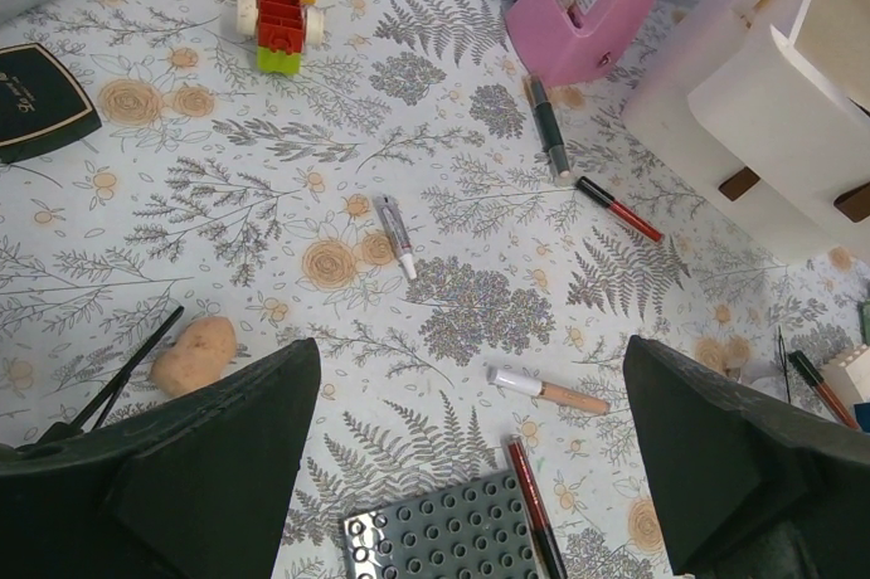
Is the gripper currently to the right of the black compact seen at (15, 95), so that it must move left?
Yes.
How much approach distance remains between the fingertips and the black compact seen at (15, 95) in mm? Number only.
229
